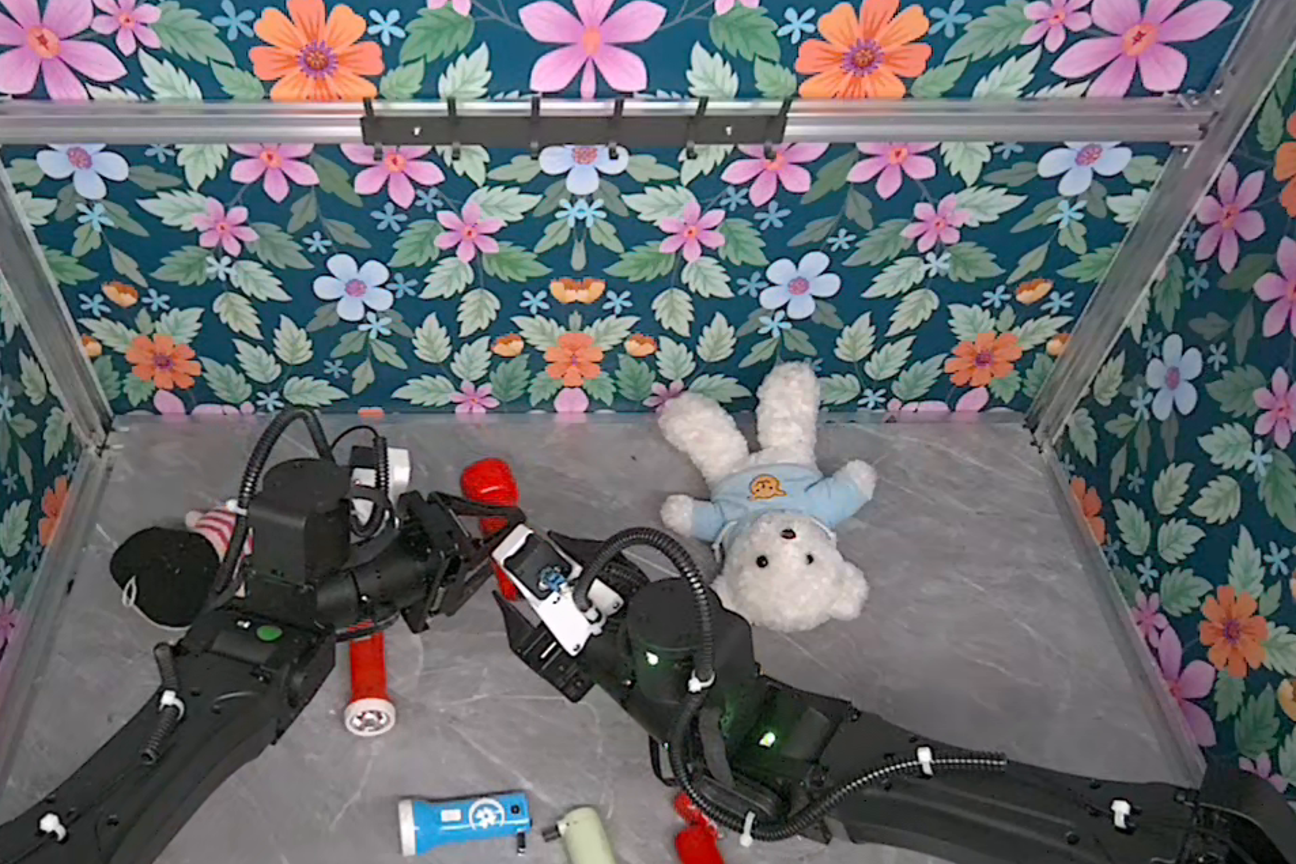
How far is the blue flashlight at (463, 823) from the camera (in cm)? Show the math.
Endpoints: (395, 823), (531, 823)
Physical size: about 12.0 cm
Size in pixels = 531 - 395 = 136 px
Focal length: about 1000 px
Distance = focal length * physical size / size in pixels = 1000 * 12.0 / 136 = 88.2 cm
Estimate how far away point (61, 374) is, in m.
1.183
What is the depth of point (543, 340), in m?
1.176
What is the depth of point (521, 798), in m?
0.894
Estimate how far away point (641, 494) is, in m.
1.150
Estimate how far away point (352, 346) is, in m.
1.178
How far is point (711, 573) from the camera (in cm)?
104.3
